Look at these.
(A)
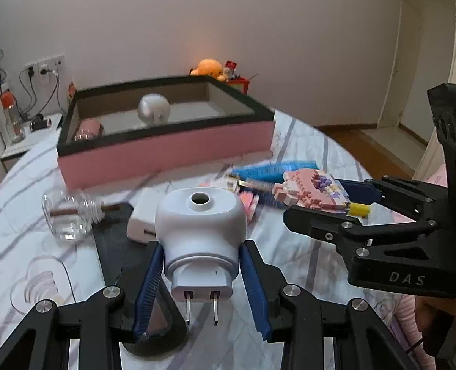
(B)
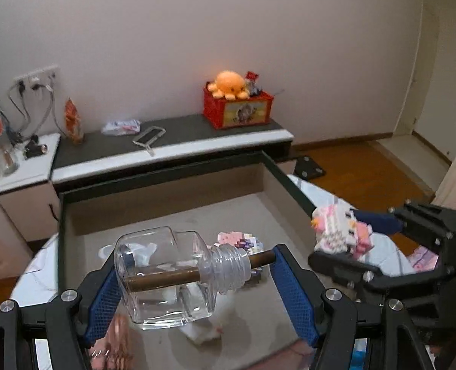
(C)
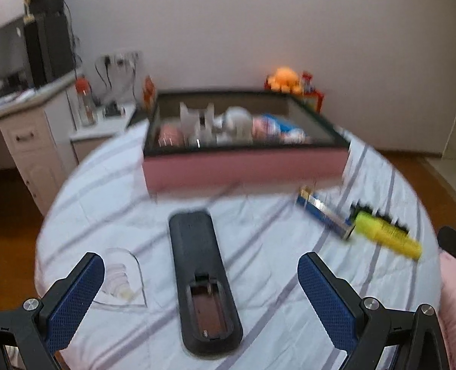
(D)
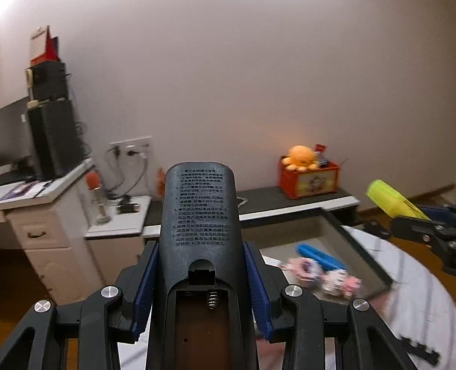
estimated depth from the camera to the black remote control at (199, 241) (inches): 4
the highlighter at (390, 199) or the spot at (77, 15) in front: highlighter at (390, 199)
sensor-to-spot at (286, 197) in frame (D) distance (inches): 52
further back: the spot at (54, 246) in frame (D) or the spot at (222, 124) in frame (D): spot at (222, 124) in frame (D)
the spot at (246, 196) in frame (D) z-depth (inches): 53
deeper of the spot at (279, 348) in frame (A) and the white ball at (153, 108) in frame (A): white ball at (153, 108) in frame (A)
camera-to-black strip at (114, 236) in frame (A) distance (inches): 7
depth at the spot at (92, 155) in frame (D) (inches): 47
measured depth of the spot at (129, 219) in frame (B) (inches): 11
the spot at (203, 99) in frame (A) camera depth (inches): 19
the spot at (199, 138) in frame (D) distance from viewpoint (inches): 51
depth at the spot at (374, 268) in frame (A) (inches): 4
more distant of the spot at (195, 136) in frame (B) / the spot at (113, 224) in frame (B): spot at (195, 136) in frame (B)
